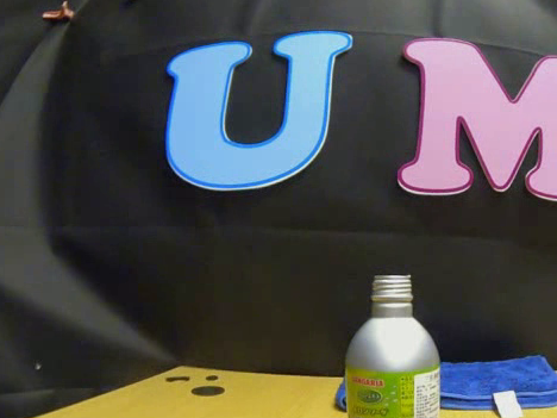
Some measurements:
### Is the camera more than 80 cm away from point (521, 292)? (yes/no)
No.

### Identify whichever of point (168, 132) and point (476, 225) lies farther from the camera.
Point (168, 132) lies farther out.

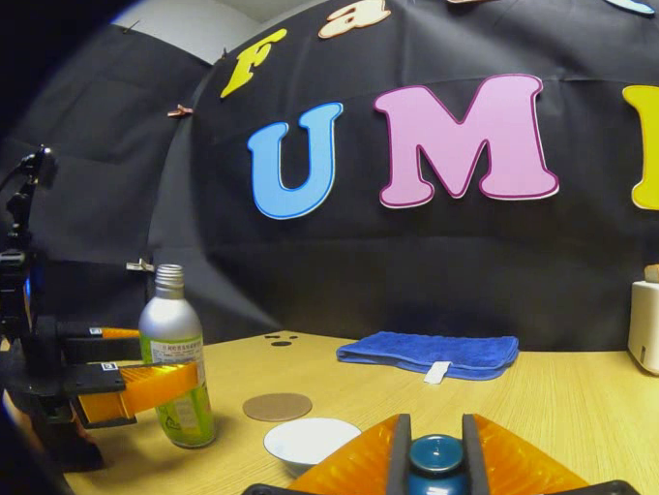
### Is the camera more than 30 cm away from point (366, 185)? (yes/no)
Yes.

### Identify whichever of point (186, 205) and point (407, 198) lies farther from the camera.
Point (186, 205) lies farther out.

